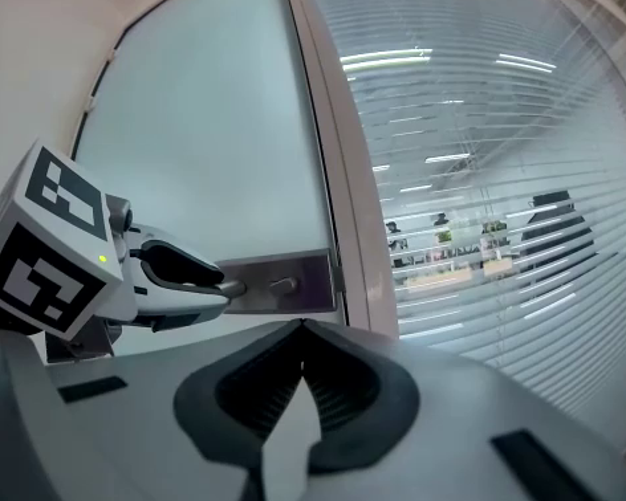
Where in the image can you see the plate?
(280, 281)

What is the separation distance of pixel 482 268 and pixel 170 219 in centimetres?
48.3

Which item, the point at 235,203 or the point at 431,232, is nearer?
the point at 431,232

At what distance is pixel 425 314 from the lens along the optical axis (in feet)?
0.752

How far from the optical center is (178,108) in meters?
0.309

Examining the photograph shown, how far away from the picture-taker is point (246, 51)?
0.286 meters

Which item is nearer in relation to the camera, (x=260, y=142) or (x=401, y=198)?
(x=401, y=198)

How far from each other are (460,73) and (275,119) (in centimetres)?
32.7

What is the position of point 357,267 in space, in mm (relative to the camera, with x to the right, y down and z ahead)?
(50, 19, 226)

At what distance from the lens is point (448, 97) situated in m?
0.214

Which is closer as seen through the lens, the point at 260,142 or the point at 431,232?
the point at 431,232

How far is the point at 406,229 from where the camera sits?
9.08 inches

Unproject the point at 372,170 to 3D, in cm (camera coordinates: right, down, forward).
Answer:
(7.1, -9.4, 21.9)

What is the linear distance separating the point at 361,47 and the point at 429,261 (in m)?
0.361

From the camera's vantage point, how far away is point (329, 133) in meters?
0.231

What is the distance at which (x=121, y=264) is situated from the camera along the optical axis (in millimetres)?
115

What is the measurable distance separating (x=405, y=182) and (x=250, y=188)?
220mm

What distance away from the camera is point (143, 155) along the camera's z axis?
32.1 centimetres
